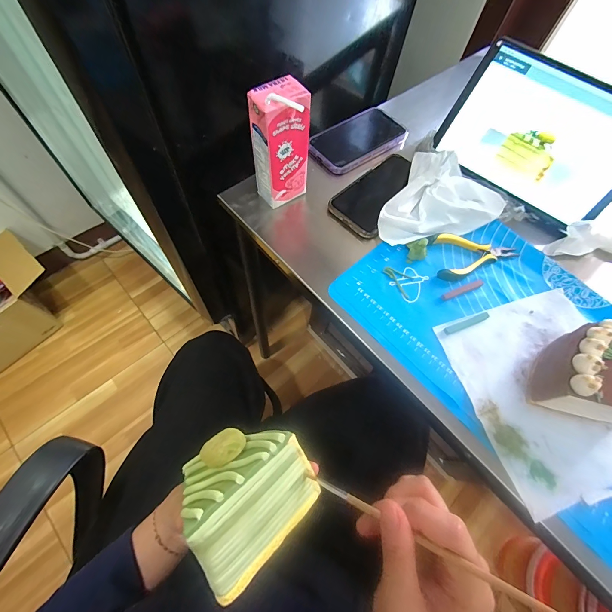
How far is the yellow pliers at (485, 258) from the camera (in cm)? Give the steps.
Opposite edges: (434, 237), (514, 256)
Physical size across the view: about 10.6 cm
Size in the image = sqrt((514 - 434)^2 + (256 - 237)^2) = 82 px
Focal length: about 310 px
Distance from the camera = focal length * physical size / size in the image = 310 * 10.6 / 82 = 40.1 cm
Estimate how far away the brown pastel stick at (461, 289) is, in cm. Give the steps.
Opposite edges: (440, 298), (483, 282)
Physical size across the view: about 5.4 cm
Size in the image = sqrt((483 - 440)^2 + (298 - 282)^2) = 46 px
Distance from the camera = focal length * physical size / size in the image = 310 * 5.4 / 46 = 36.4 cm
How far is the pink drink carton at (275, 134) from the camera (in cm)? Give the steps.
Opposite edges: (278, 78), (289, 201)
Physical size across the view: about 14.6 cm
Size in the image = sqrt((289 - 278)^2 + (201 - 78)^2) = 123 px
Distance from the camera = focal length * physical size / size in the image = 310 * 14.6 / 123 = 36.8 cm
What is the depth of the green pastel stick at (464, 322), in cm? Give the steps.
Opposite edges: (444, 332), (488, 314)
Physical size across the view: about 5.6 cm
Size in the image = sqrt((488 - 444)^2 + (332 - 314)^2) = 48 px
Distance from the camera = focal length * physical size / size in the image = 310 * 5.6 / 48 = 36.2 cm
